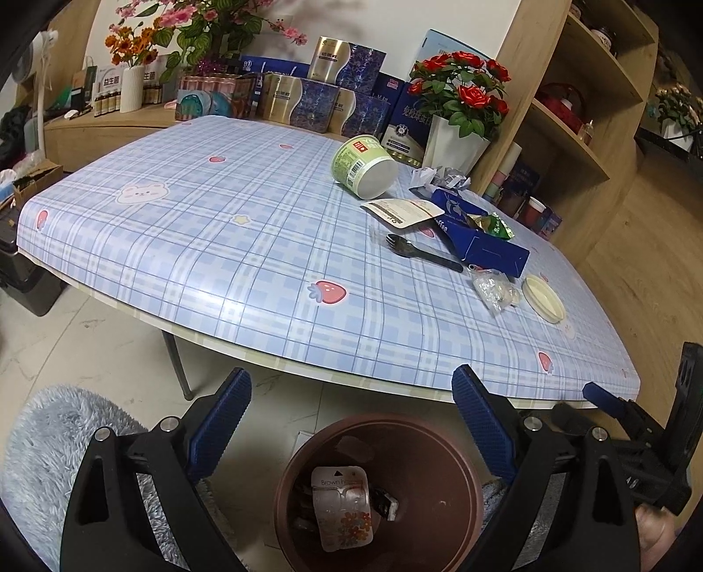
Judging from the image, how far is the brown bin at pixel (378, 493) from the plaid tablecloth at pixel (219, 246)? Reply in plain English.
roughly 19.1 inches
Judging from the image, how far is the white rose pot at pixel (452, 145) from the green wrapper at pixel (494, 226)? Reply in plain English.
roughly 14.9 inches
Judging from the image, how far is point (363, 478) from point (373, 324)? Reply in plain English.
roughly 15.1 inches
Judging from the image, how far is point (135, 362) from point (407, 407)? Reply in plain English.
roughly 29.9 inches
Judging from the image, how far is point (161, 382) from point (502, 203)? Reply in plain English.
roughly 44.2 inches
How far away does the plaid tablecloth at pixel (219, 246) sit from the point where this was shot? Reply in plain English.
It's roughly 8.2 inches from the lens.
